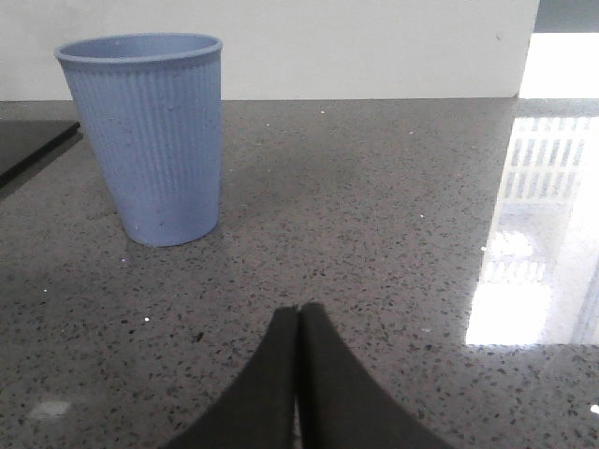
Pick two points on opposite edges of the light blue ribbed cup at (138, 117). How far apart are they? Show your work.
Actual span ≈ 12.3 cm
Opposite edges: (138, 35), (138, 241)
Apparent span = 241 - 35 = 206 px
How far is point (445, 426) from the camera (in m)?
0.165
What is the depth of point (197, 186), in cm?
25.5
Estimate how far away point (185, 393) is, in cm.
17.8
